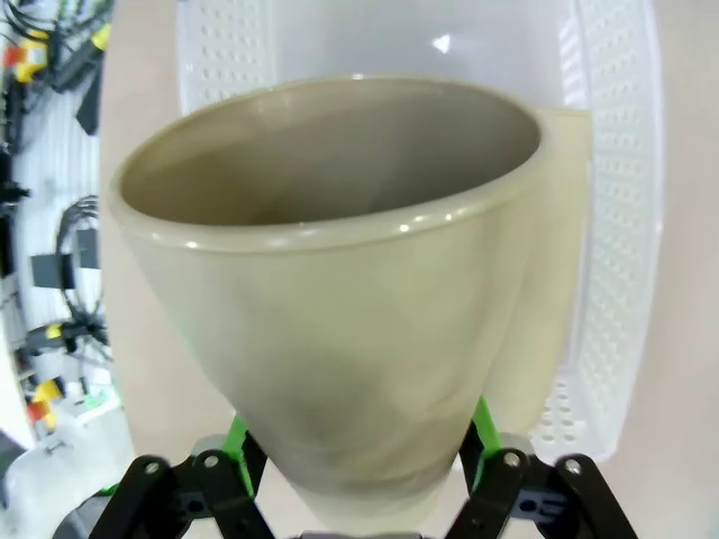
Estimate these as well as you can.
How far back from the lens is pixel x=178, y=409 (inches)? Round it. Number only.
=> 14
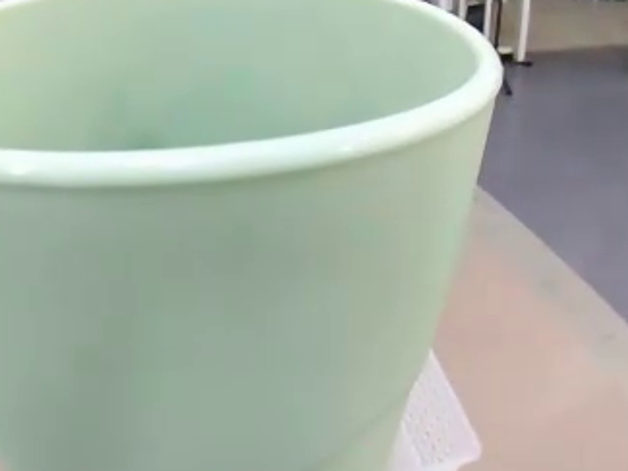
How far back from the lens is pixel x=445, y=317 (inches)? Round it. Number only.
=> 26
